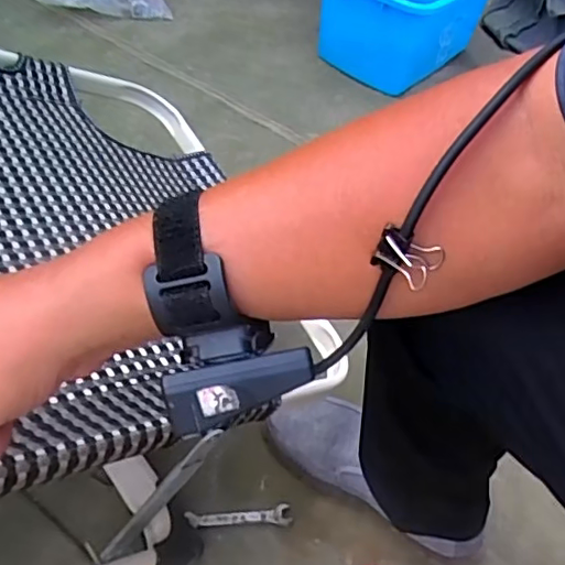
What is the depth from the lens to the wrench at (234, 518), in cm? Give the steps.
Edges: (189, 523), (292, 514)
Real span across the view ≈ 10.8 cm
Span in the image = √((292 - 189)² + (523 - 514)²) = 103 px
Focal length ≈ 630 px
Distance from the camera = focal length × real span / span in the image = 630 × 10.8 / 103 = 66.1 cm
